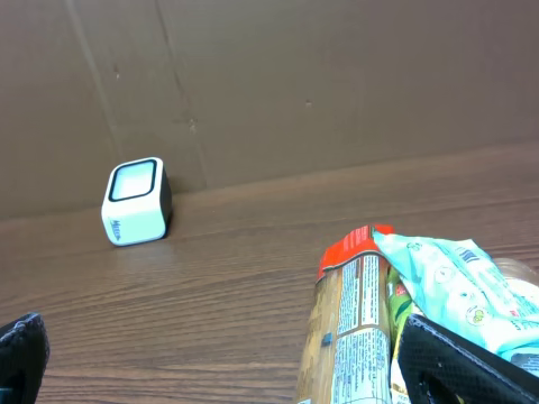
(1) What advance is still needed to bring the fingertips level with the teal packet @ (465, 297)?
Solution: 9.2 cm
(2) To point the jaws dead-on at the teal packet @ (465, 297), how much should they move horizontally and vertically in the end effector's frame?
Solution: right by 13.8 cm / down by 6.4 cm
